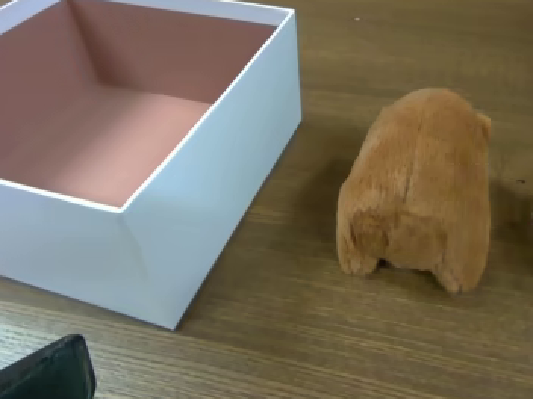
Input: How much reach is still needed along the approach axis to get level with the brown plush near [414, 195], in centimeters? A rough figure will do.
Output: 14 centimeters.
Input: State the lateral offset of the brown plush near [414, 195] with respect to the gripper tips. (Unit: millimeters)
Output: 33 millimeters right.
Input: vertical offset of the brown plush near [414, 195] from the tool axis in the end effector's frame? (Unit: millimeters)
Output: 31 millimeters down.
